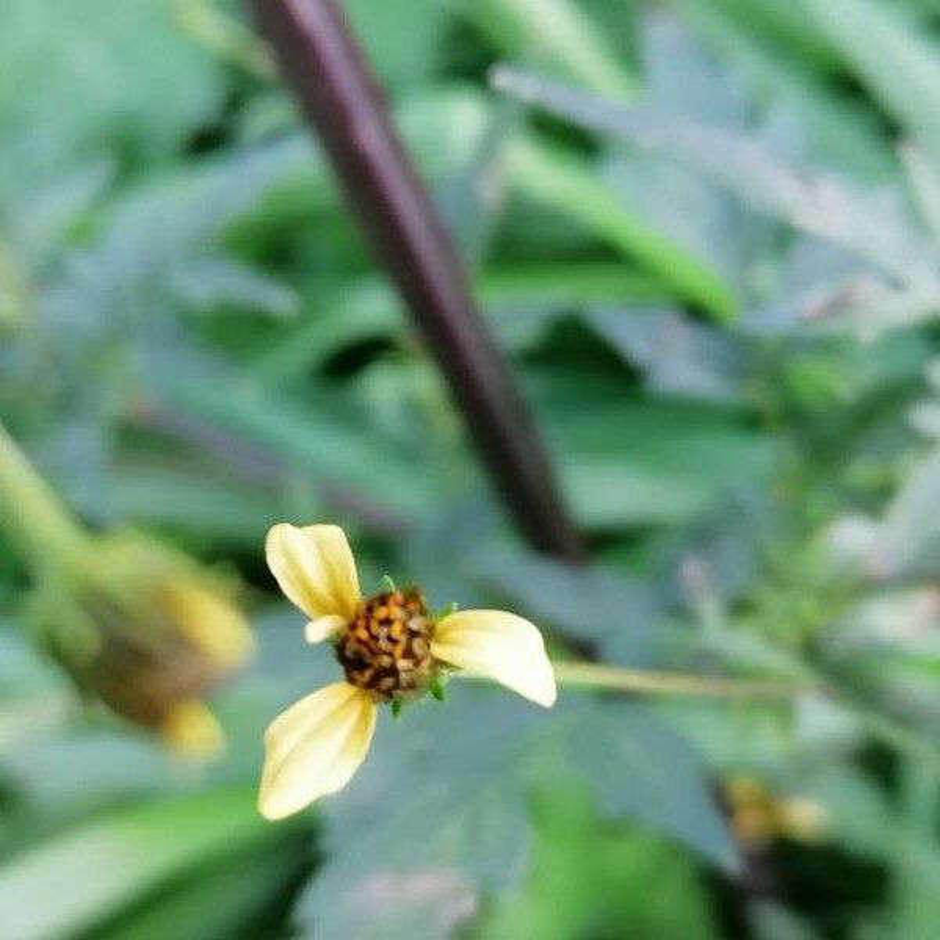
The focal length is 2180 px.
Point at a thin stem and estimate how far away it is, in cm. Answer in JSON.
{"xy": [669, 683], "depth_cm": 12.1}
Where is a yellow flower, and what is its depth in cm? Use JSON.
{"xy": [375, 663], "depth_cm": 10.6}
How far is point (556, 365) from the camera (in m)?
0.232
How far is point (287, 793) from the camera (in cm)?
10.0
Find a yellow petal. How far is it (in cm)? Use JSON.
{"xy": [315, 748], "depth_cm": 10.2}
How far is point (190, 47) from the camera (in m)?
0.248
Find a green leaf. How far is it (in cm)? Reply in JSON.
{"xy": [613, 221], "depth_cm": 20.5}
